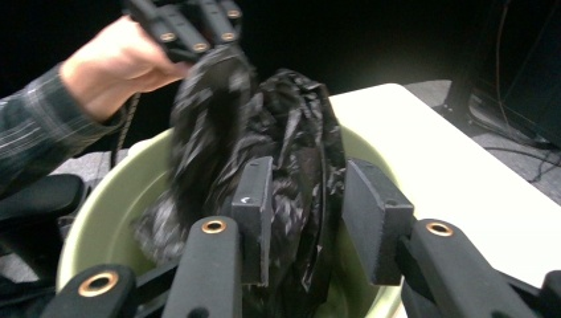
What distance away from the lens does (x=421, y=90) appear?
1666 mm

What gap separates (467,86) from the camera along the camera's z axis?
1473 millimetres

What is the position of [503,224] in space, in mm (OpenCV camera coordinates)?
(292, 86, 372)

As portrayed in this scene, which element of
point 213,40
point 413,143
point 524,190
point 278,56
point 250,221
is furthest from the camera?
point 278,56

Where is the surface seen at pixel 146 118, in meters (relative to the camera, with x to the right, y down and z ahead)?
(-0.600, -0.180, 1.286)

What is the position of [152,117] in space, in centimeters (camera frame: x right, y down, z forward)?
(-57.3, -18.7, 129.2)

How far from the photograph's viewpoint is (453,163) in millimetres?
459

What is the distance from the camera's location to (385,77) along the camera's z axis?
1.475 meters

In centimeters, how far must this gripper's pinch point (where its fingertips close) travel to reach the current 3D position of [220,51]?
10.2

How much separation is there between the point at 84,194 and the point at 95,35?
815 mm

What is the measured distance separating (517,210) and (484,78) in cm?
139.5

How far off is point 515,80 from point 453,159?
1.280 m

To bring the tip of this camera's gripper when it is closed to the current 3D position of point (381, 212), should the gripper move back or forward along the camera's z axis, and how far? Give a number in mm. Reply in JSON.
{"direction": "back", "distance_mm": 40}

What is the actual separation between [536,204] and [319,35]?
104.4 centimetres

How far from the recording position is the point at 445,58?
1491 millimetres

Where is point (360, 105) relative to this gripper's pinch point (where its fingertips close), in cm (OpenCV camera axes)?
(16.1, -11.9, 49.3)

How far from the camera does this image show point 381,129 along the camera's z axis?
538mm

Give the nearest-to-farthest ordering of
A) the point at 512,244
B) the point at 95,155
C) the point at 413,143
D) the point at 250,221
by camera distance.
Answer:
the point at 250,221, the point at 512,244, the point at 413,143, the point at 95,155

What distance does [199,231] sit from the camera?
0.066m

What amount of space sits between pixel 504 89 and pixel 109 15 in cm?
177.0

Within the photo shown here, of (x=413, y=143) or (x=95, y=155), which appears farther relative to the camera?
(x=95, y=155)

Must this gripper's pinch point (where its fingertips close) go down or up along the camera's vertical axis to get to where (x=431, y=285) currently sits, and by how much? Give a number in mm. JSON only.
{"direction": "down", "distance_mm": 18}

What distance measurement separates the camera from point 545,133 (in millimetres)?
1360

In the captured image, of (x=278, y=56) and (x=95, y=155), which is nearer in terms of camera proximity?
(x=278, y=56)

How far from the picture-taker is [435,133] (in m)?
0.518

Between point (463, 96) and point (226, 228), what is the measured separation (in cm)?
177.4

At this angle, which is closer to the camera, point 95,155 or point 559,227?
point 559,227
